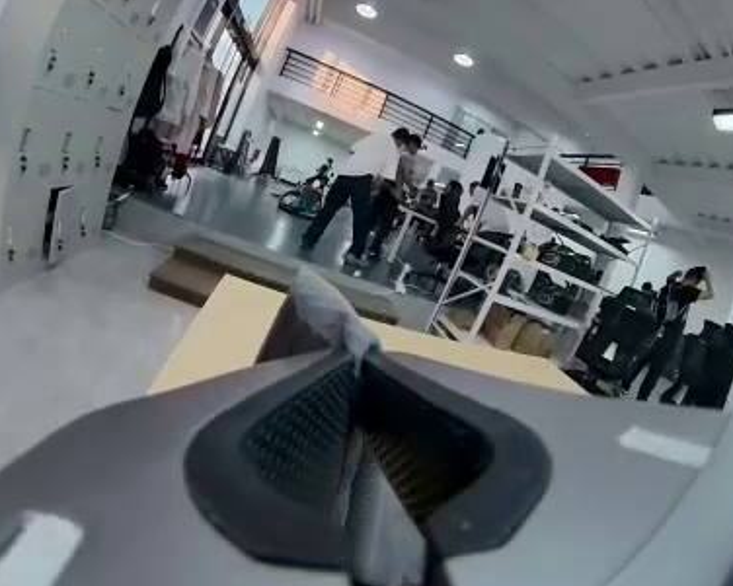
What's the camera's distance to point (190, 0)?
1.53 metres
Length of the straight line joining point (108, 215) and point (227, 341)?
2.34 metres
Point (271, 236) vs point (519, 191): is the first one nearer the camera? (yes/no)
no
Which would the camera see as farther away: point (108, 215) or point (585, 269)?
point (585, 269)
